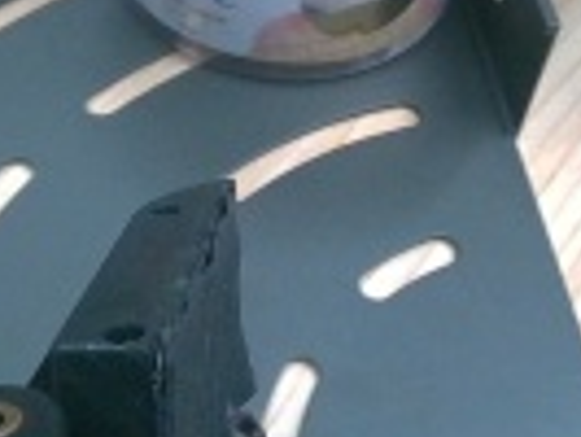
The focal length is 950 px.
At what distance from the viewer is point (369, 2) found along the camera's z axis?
0.732 ft

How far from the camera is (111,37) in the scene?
0.246m

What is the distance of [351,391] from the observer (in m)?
0.195

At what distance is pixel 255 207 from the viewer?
8.67 inches

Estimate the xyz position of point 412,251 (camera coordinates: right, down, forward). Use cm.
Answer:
(2.8, 0.8, 21.7)

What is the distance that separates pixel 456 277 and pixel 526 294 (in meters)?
0.016

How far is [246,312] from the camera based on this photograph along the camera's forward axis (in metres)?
0.204

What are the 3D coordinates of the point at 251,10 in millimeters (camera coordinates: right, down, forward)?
(-9, -48, 221)

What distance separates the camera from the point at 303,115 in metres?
0.236

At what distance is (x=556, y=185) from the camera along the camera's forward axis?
0.764 feet

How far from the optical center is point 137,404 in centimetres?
7.6

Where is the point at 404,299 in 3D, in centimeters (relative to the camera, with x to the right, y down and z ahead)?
(2.5, 1.8, 20.9)

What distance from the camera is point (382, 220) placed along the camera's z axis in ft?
0.722
